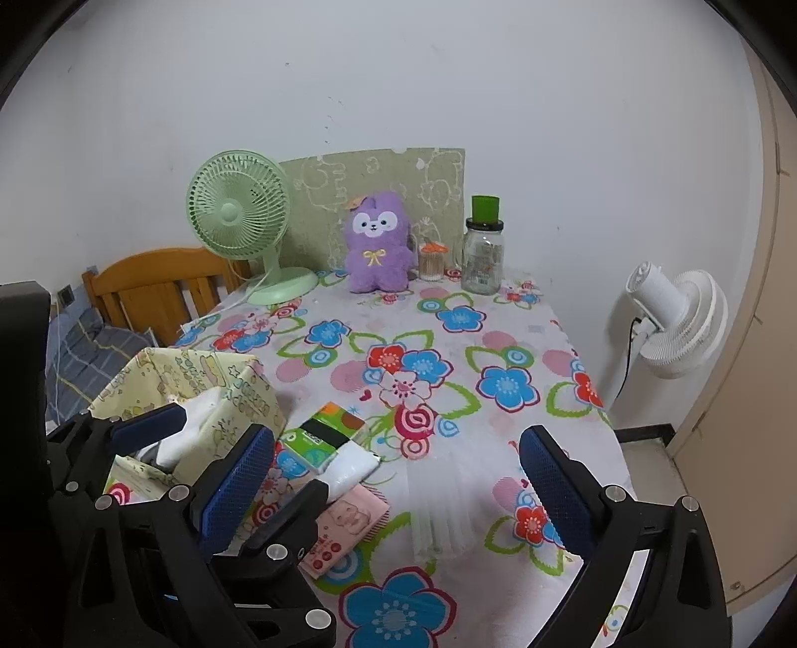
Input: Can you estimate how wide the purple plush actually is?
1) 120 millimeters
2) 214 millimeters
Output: 1
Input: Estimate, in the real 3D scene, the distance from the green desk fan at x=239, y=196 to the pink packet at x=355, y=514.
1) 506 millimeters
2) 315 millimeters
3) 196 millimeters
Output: 1
